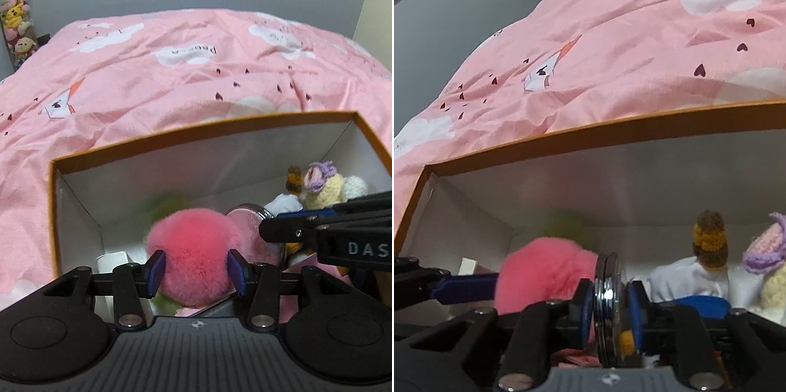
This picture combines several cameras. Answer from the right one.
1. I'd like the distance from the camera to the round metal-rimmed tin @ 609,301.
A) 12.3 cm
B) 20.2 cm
A)
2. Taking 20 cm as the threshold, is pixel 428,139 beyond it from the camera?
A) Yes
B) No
A)
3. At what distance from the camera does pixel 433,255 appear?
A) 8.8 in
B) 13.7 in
A)
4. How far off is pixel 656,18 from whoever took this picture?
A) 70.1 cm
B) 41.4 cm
B)
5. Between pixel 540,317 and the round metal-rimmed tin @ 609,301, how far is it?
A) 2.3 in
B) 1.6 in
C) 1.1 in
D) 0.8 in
B)
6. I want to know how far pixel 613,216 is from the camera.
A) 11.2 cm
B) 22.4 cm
B)
